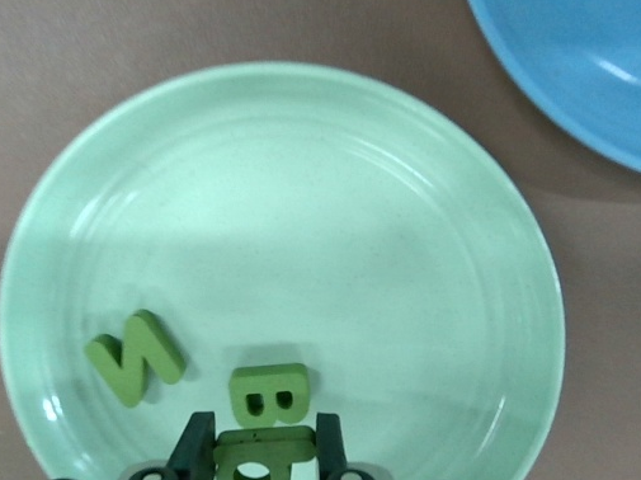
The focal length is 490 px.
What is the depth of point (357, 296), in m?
0.187
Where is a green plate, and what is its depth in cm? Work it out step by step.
Pixel: (297, 213)
Edges: (4, 270), (559, 291)
Size in pixels = √((559 − 4)² + (291 − 270)²) = 555 px
Actual size ≈ 18.6 cm
Distance = focal length × actual size ÷ size in pixels = 490 × 18.6 ÷ 555 = 16.4 cm
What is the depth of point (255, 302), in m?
0.190
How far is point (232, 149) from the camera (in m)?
0.176
